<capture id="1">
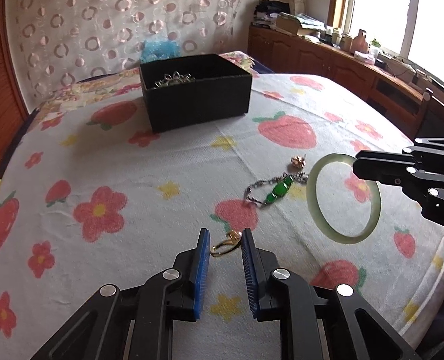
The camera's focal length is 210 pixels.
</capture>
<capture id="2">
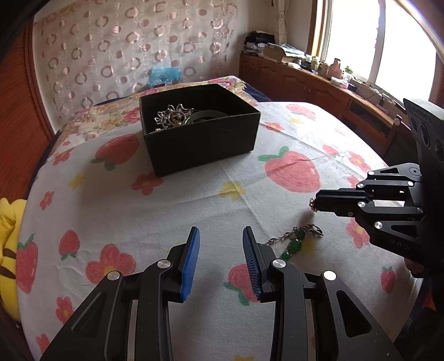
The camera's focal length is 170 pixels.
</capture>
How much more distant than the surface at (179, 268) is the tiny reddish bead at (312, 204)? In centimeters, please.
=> about 7.7 centimetres
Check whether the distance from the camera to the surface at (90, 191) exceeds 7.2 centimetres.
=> yes
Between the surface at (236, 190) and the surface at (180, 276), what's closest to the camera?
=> the surface at (180, 276)
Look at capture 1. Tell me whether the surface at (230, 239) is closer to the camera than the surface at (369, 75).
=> yes
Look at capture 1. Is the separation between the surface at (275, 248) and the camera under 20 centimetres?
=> yes
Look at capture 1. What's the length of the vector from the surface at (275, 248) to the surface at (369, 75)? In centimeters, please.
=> about 139.3 centimetres
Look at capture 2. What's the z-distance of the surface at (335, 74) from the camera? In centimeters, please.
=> about 100.2 centimetres
